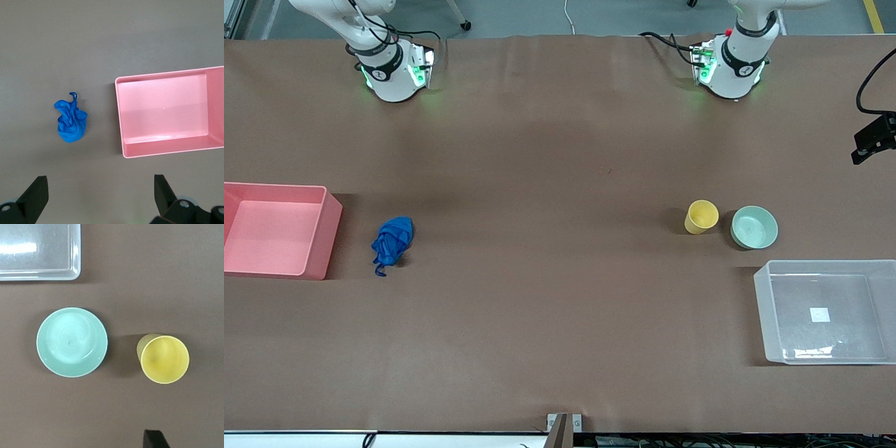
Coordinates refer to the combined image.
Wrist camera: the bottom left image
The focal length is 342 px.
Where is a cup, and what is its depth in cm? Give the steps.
Location: (164, 359)
Endpoints: (163, 335), (163, 384)
Span in pixels = 384 - 335 = 49 px
True span ≈ 8.2 cm
Depth = focal length × true span / span in pixels = 342 × 8.2 / 49 = 57.2 cm
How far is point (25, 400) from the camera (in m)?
0.63
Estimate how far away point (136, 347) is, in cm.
61.4
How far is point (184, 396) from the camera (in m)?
0.62
